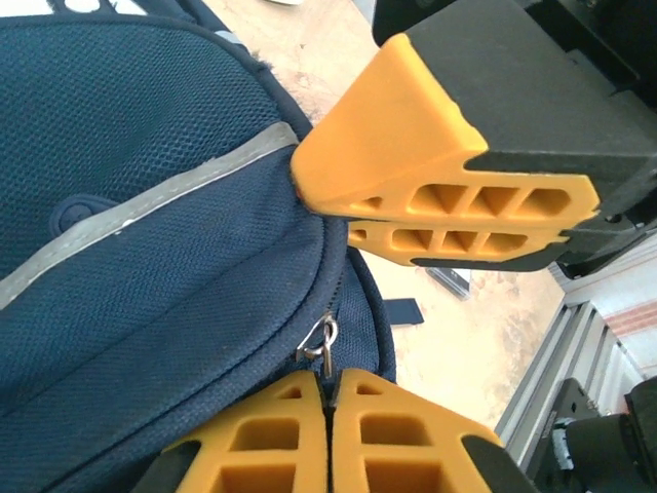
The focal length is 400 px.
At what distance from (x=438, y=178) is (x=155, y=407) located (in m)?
0.064

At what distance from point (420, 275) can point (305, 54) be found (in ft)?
0.974

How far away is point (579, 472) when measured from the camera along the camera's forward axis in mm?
352

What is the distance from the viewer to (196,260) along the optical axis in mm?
89

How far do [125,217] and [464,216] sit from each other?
7.6 cm

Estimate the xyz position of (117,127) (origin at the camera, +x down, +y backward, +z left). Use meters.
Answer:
(-0.031, -0.107, 0.056)

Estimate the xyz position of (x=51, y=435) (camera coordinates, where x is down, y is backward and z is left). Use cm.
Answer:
(3.4, -6.9, 4.8)

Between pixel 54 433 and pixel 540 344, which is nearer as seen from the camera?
pixel 54 433

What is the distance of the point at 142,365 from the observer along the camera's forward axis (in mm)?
76

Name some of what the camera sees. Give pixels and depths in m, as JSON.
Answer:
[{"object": "student bag", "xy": [155, 153], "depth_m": 0.103}]

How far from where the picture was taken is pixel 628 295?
0.586m

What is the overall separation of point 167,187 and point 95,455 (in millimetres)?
58

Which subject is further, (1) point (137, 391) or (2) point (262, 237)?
(2) point (262, 237)

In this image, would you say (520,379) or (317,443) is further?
(520,379)

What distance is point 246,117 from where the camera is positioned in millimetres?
109

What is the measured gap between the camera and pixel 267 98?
0.113 meters

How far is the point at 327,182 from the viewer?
0.088 m

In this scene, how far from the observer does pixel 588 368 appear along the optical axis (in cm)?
50.8
